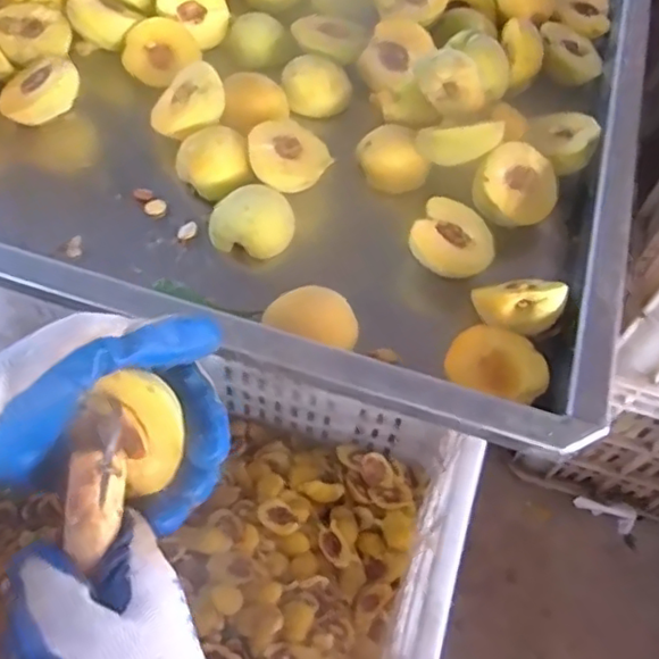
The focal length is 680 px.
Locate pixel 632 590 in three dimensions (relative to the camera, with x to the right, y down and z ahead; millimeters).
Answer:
(344, 296, 776)

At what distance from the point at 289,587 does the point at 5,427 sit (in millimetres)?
405

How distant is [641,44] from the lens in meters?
0.57

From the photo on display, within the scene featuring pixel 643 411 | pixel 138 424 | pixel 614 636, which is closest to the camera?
pixel 138 424

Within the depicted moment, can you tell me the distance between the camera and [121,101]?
0.59 m

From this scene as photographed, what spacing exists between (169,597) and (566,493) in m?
0.67

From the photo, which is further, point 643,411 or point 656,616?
point 656,616

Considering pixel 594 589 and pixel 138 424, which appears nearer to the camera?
pixel 138 424

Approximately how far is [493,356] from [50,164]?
1.204ft

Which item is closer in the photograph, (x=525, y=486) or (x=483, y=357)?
(x=483, y=357)

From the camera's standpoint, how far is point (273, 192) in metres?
0.50

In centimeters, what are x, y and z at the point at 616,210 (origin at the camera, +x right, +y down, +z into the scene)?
(20.1, -8.3, 47.9)

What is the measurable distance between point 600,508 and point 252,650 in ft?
1.42

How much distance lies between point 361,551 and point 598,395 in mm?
370

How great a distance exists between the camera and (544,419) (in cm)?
37.8

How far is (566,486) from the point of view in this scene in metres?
0.83

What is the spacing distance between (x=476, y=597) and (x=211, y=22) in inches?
25.87

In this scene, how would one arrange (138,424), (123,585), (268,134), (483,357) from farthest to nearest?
(268,134) > (483,357) > (138,424) > (123,585)

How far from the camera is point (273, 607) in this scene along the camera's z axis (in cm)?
60.3

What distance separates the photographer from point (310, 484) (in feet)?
2.26

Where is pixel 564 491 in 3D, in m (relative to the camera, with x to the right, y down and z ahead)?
(0.287, 0.198, 0.834)

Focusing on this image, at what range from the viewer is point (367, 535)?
0.69 metres

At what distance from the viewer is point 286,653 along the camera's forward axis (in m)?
0.60
